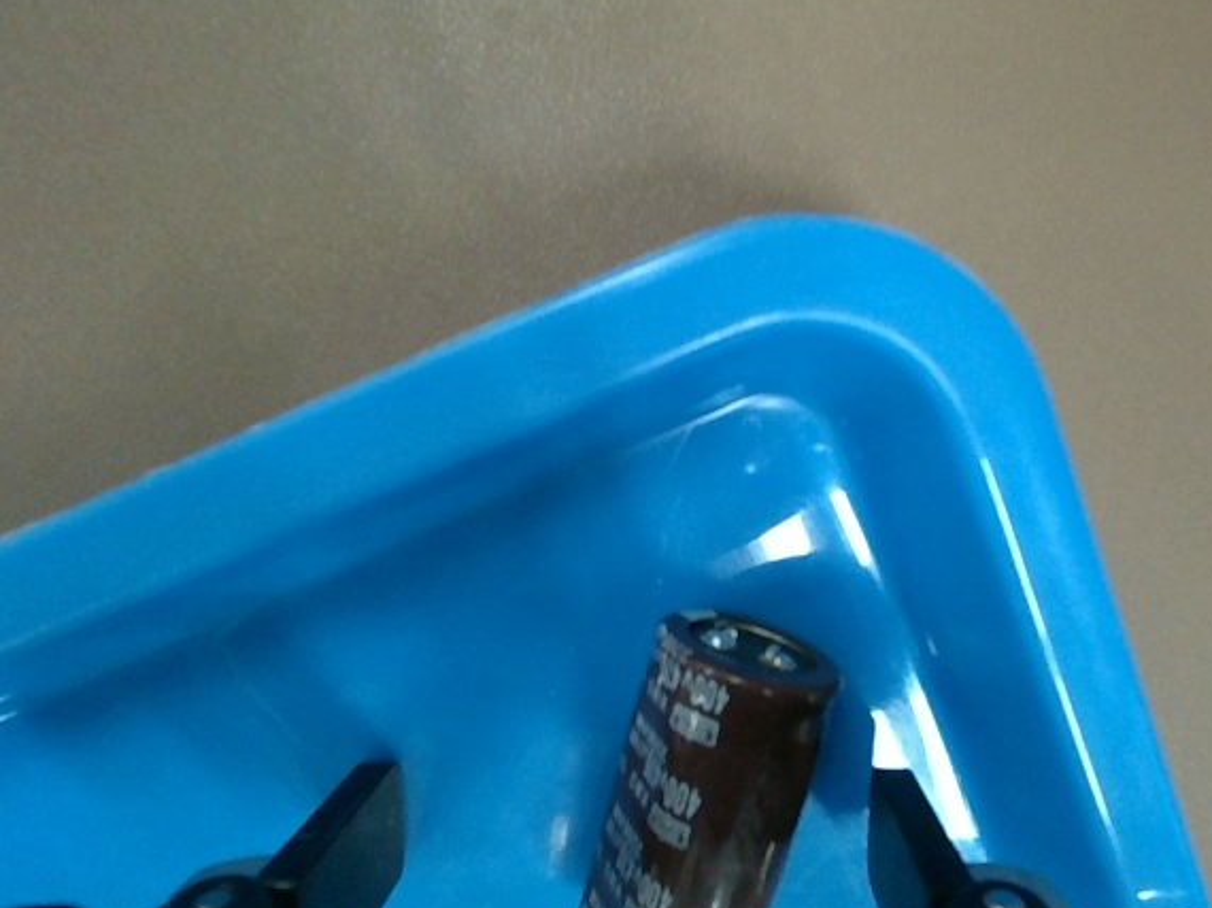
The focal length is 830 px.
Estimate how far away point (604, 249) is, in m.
0.131
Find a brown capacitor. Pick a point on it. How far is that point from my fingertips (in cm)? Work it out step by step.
Where the fingertips would meet: pixel (635, 813), depth ≈ 16.4 cm
Brown capacitor: pixel (709, 813), depth ≈ 11.9 cm
Ahead = object depth − fingertip depth = 11.9 − 16.4 = -4.5 cm
Right of the fingertips ≈ 1.3 cm
Down from the fingertips ≈ -1.7 cm
Straight-line distance = √(ahead² + right² + down²) = √((-4.5)² + 1.3² + (-1.7)²) = 5.0 cm
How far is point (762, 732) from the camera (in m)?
0.117
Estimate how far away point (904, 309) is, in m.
0.105
